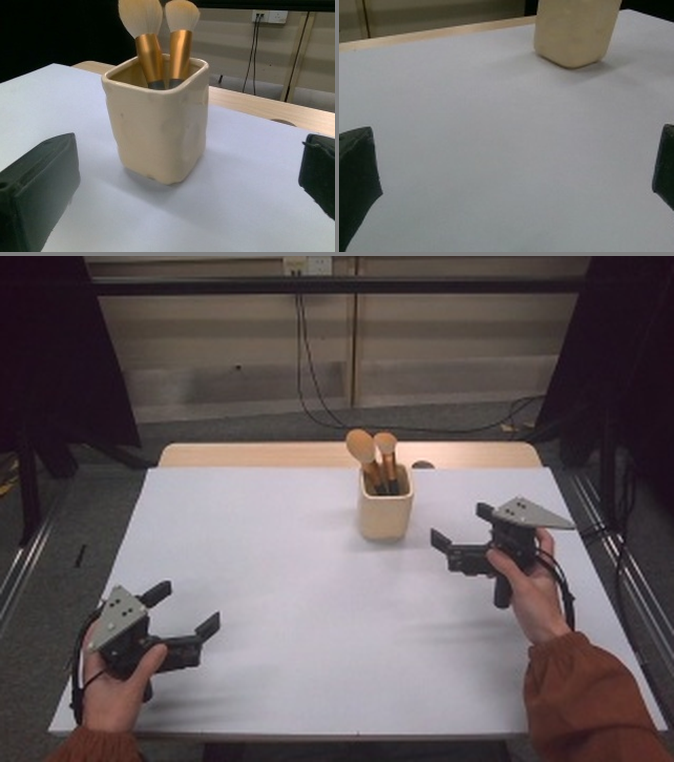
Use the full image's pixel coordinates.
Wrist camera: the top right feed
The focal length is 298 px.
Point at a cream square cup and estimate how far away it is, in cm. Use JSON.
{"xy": [578, 17], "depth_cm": 34.2}
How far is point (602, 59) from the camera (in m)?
0.42
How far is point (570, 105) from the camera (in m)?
0.31
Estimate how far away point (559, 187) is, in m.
0.22
